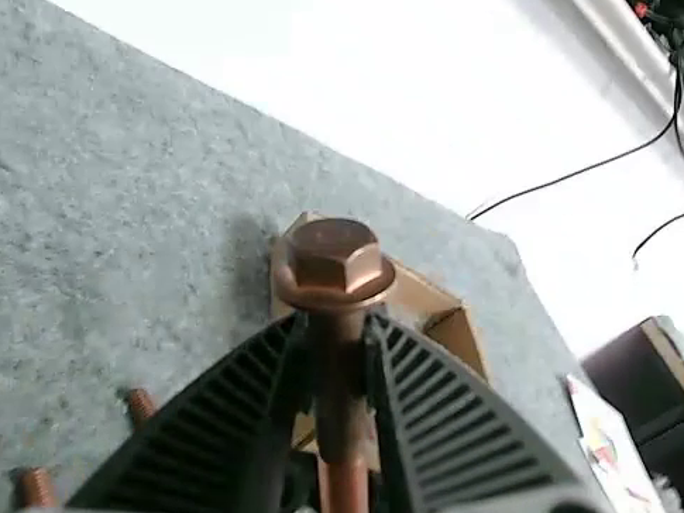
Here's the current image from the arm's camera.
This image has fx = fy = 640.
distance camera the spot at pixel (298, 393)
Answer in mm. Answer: About 112 millimetres from the camera.
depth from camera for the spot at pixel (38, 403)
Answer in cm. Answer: The depth is 23.9 centimetres.
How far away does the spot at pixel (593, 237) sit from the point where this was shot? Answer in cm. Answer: 88.0 centimetres, roughly.
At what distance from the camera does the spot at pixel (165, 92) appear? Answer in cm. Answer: Looks like 44.8 centimetres.
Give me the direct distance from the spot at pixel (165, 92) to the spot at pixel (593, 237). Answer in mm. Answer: 647 millimetres
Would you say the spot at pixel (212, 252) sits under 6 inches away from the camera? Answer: no
